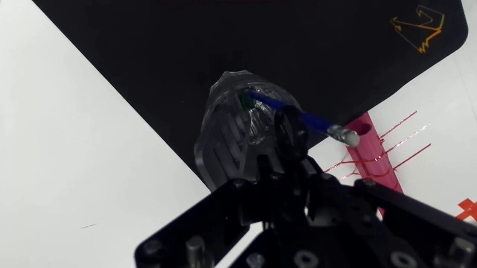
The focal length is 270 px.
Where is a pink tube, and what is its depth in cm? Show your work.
Pixel: (368, 153)
Edges: (356, 165), (385, 152)
Span in pixels = √((385 − 356)² + (165 − 152)²) = 32 px
True span ≈ 4.1 cm
Distance = focal length × true span / span in pixels = 270 × 4.1 / 32 = 34.6 cm
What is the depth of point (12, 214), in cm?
35.7
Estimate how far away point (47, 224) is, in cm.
36.8
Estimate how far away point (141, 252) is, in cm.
8.1
